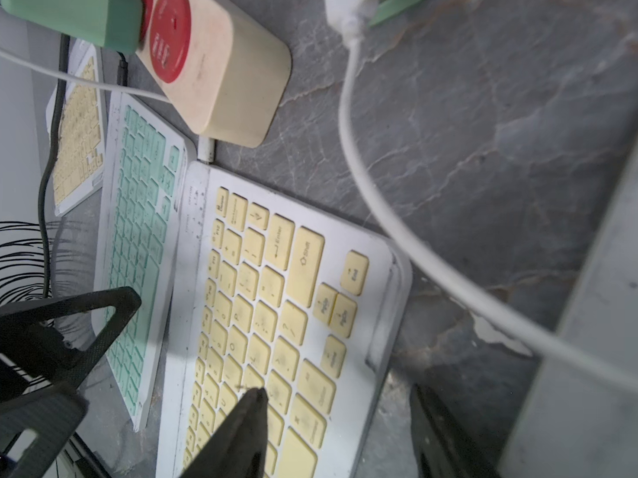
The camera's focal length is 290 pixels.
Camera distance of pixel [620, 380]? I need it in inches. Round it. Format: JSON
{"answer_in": 2}
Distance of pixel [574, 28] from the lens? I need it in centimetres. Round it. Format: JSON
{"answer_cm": 6}
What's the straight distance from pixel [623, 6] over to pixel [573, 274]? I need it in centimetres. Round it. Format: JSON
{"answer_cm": 6}
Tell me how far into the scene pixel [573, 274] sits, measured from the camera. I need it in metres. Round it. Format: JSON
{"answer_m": 0.06}
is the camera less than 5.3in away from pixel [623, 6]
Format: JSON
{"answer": true}
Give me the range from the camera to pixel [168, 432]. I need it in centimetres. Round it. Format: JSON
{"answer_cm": 22}
